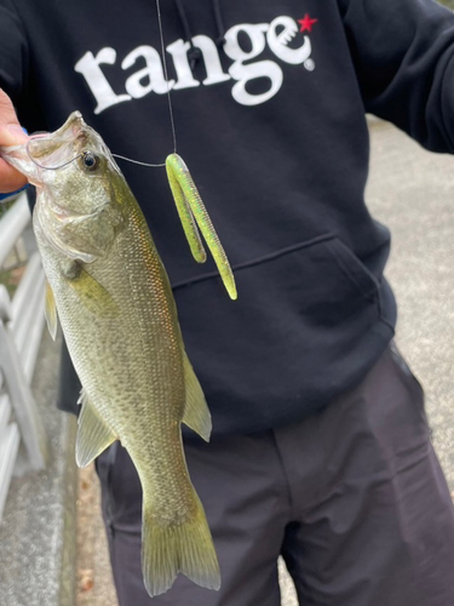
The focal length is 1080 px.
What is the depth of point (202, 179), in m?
0.724
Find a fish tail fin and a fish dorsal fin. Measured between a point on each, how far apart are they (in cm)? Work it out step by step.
Fish tail fin: pixel (178, 552), depth ≈ 65.8 cm
Fish dorsal fin: pixel (195, 402), depth ≈ 64.4 cm
Offset across the image ≈ 9.3 cm
Depth offset = 65.8 - 64.4 = 1.4 cm
Straight-line distance = √(offset across the image² + depth offset²) = √(9.3² + 1.4²) = 9.4 cm
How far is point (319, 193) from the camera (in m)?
0.744
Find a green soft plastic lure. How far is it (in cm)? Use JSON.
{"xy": [197, 221], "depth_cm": 56.8}
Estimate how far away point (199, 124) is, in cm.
72.1
